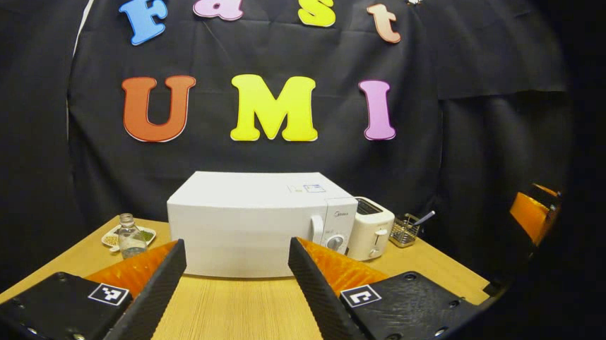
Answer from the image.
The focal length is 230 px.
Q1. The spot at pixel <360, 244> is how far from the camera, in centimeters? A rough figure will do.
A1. approx. 58 cm

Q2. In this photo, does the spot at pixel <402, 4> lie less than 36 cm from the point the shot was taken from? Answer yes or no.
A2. no

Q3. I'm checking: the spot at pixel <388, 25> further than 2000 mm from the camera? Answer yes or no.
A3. no

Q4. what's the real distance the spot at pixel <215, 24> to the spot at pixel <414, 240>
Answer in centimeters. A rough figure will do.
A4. approx. 120 cm

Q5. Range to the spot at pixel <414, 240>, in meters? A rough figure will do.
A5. approx. 0.67 m

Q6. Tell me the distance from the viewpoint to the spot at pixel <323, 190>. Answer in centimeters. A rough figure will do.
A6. approx. 55 cm

